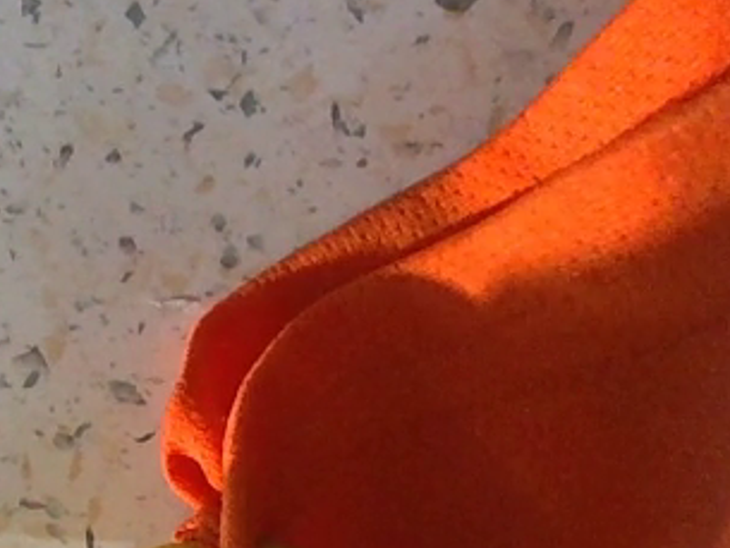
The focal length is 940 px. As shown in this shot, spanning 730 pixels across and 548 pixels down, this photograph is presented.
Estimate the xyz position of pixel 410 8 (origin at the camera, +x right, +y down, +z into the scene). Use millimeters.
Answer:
(4, -26, 92)

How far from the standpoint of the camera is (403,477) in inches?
3.94

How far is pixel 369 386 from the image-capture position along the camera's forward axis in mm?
95

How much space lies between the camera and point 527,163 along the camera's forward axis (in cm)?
9.7

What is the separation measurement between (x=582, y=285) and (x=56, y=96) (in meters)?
0.054

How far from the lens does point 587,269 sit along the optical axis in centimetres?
9.5

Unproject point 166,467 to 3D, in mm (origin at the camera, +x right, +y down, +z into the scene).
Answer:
(-21, 20, 95)

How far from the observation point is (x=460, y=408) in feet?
0.327

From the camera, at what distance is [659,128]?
95 millimetres

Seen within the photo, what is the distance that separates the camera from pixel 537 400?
101 millimetres

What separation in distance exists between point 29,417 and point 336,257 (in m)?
0.036

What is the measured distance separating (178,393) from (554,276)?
1.54 inches

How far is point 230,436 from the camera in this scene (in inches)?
3.41

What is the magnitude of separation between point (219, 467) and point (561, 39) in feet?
0.180

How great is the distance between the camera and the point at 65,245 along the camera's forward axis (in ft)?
0.292

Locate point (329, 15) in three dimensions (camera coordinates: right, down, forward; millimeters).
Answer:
(-4, -25, 90)

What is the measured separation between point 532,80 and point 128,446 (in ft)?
0.184
